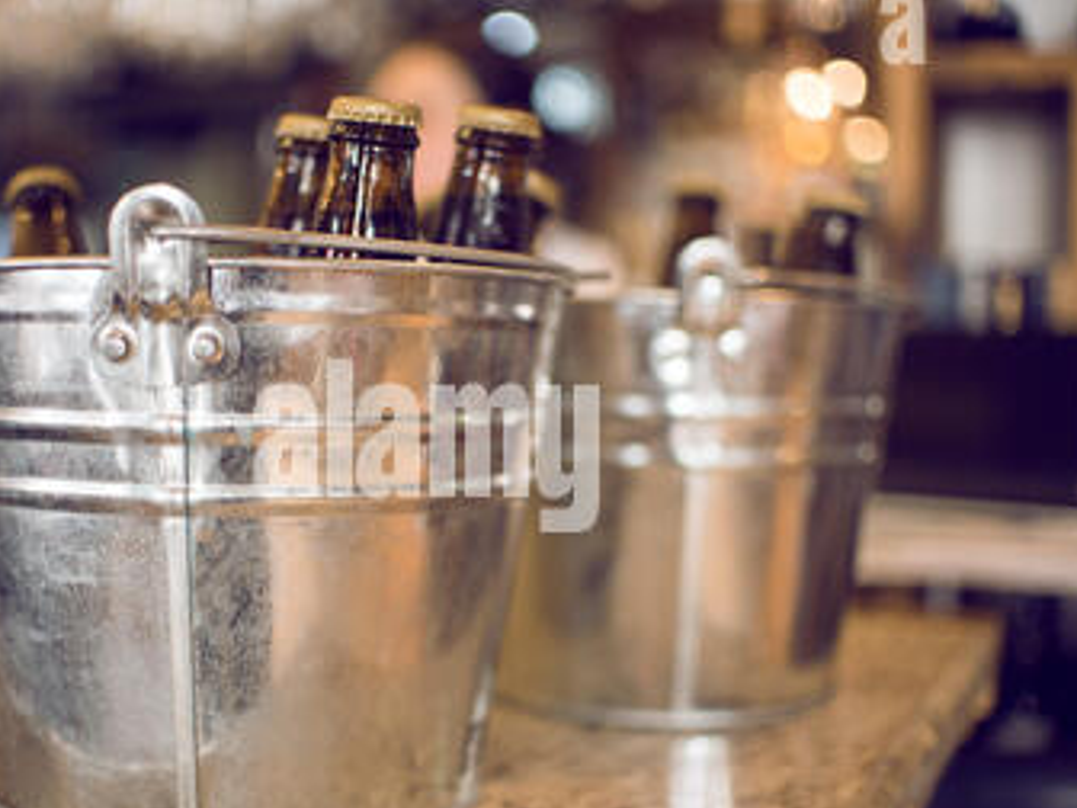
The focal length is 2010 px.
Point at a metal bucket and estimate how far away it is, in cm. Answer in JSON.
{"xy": [200, 559], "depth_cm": 63.6}
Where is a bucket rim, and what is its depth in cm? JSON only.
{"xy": [245, 264], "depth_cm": 61.8}
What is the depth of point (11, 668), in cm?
67.3
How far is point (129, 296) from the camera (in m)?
0.61
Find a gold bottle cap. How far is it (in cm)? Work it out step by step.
Location: (373, 110)
Edge pixels: (328, 107), (421, 117)
Span in the image = sqrt((421 - 328)^2 + (117 - 107)^2) = 94 px
Real span ≈ 3.1 cm
Distance from the camera = focal length * real span / span in the image = 2010 * 3.1 / 94 = 66.3 cm
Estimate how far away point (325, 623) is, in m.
0.65
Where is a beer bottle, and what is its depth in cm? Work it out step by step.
Location: (370, 171)
Edge pixels: (350, 254), (373, 101)
Span in the image = sqrt((373 - 350)^2 + (254 - 101)^2) = 155 px
Real span ≈ 5.3 cm
Distance from the camera = focal length * real span / span in the image = 2010 * 5.3 / 155 = 68.7 cm
